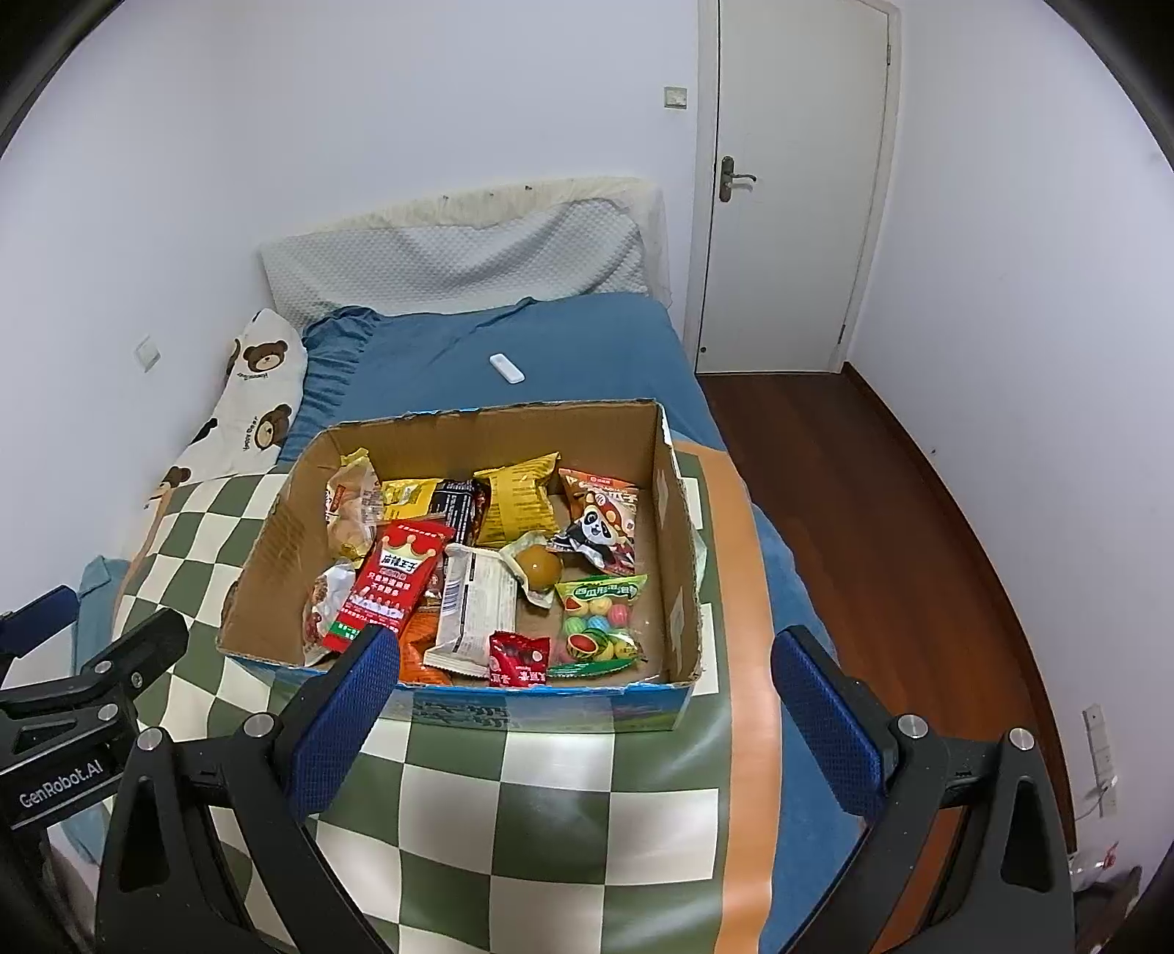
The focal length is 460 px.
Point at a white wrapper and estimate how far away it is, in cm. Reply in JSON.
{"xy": [473, 609], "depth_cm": 31.8}
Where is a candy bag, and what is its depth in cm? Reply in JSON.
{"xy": [599, 621], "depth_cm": 31.9}
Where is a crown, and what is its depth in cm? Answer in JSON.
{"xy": [398, 542], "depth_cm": 35.0}
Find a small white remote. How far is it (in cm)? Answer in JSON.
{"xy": [507, 366], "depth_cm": 124.5}
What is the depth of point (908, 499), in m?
1.452
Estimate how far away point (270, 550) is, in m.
0.316
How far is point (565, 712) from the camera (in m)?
0.243
